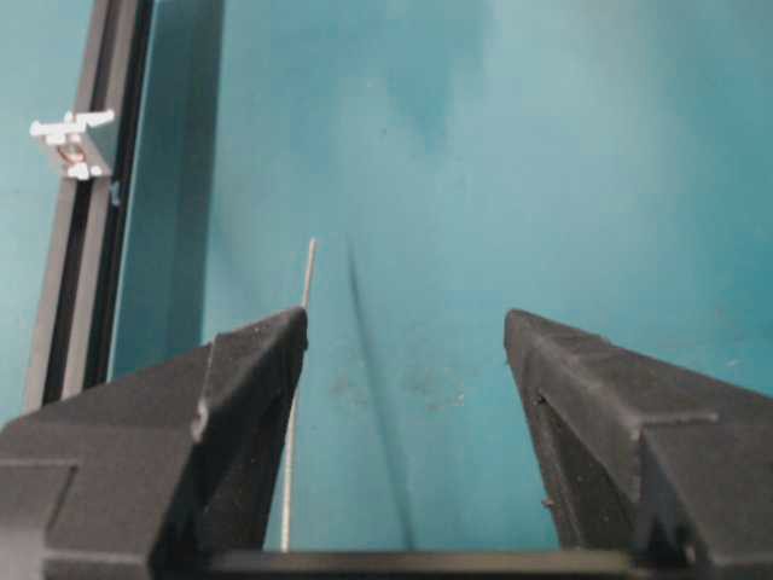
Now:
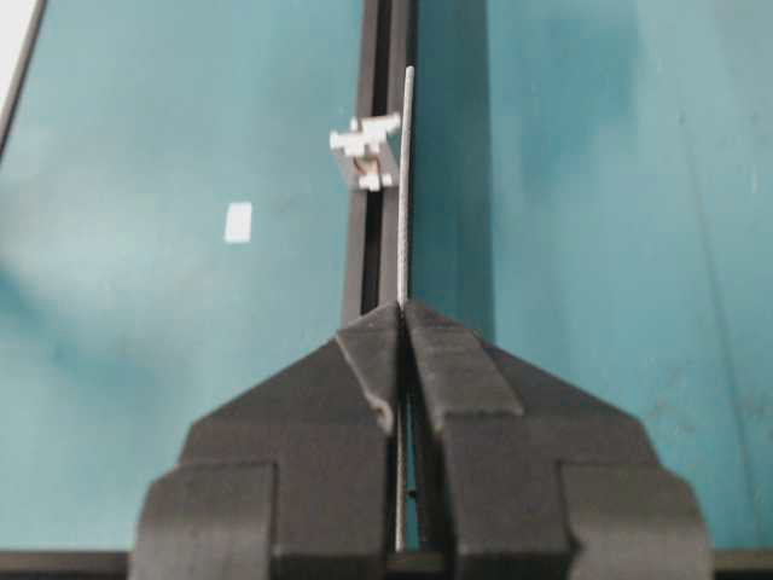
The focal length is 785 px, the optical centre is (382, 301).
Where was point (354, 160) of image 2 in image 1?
[58, 149]
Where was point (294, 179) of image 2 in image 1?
[21, 169]
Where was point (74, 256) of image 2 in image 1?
out of view
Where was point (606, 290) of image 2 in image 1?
[305, 281]
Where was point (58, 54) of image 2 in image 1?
out of view
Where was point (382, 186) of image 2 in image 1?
[91, 176]
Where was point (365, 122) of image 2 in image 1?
[80, 116]
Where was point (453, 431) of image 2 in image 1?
on the gripper
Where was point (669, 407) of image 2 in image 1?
[348, 384]
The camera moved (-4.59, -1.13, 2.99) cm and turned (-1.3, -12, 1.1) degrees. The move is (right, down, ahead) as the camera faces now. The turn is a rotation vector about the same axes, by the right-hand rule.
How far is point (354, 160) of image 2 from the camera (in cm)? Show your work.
In image 1: (58, 149)
Lens distortion: small
Without the rotation = (58, 149) rotated by (1.3, 12, -1.1) degrees = (234, 145)
Parallax in x = 234 - 354 = -120 px
Pixels from centre = 234 - 382 = -148 px
Depth = (focal length · move right - pixels from centre · move ahead) / parallax = (785 · (-4.59) - (-148) · 2.99) / (-120) = (-3603.15 - (-442.52)) / (-120) = -3160.63 / (-120) = 26.3 cm
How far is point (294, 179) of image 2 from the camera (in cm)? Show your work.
In image 1: (21, 169)
Lens distortion: small
Without the rotation = (21, 169) rotated by (1.3, 12, -1.1) degrees = (202, 165)
Parallax in x = 202 - 294 = -92 px
Pixels from centre = 202 - 382 = -180 px
Depth = (focal length · move right - pixels from centre · move ahead) / parallax = (785 · (-4.59) - (-180) · 2.99) / (-92) = (-3603.15 - (-538.2)) / (-92) = -3064.95 / (-92) = 33.3 cm
